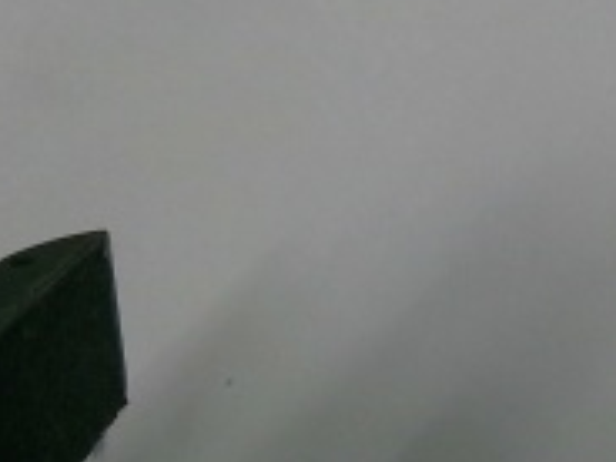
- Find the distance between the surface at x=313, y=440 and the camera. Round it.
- 5 in
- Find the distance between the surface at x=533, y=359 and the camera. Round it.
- 5 in
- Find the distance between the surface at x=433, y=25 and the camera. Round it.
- 7 in
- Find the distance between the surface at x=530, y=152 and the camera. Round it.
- 6 in
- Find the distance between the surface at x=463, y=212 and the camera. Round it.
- 6 in
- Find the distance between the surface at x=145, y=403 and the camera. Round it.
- 6 in
